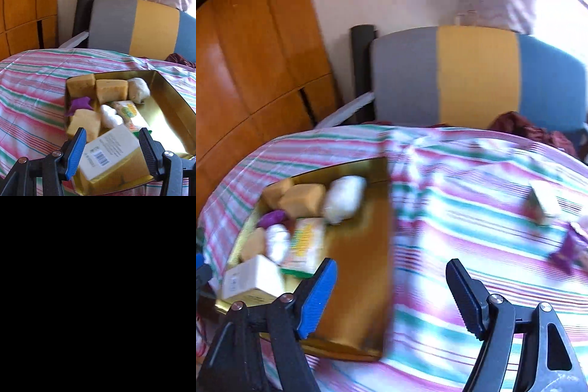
What's the range from the camera to the gold tray near (184, 102) in meters?
0.243 meters
Which one is more in the foreground, the spot at pixel (91, 17) or the spot at pixel (180, 88)?
the spot at pixel (180, 88)
Please give distance of the spot at pixel (91, 17) from the gold tray near (184, 102). (in meters)
1.007 meters
The spot at pixel (59, 106) is how far from the camera in meters?
0.310 meters
How much is the distance from the spot at pixel (178, 144) to the spot at pixel (59, 106) in meters?
0.310 meters
